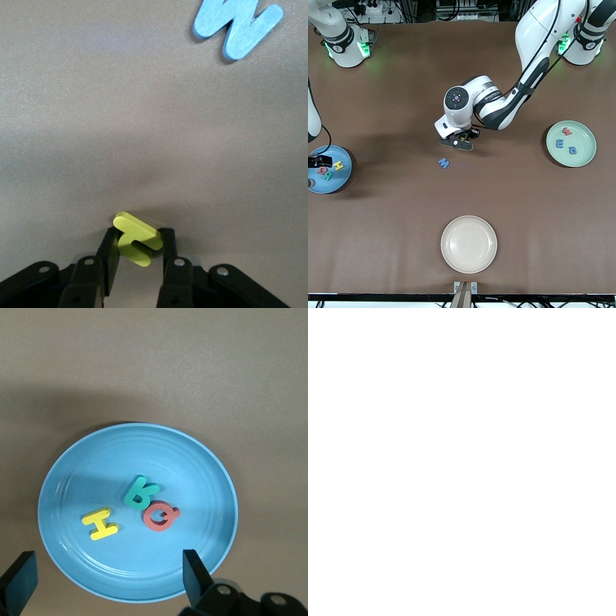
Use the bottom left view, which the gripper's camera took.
**which direction should the robot hand go, and how much, to face the round ridged sky-blue plate @ column 67, row 500 straight on
Measure in m.**
The sideways and vertical offset from the gripper's axis to the round ridged sky-blue plate @ column 67, row 500 is 0.050 m left and 0.010 m up.

**From the tips of the fingers, how far forward along the approach axis is the round ridged sky-blue plate @ column 67, row 500? Measure in m.**
The remaining forward travel before the fingers are even with the round ridged sky-blue plate @ column 67, row 500 is 0.097 m.

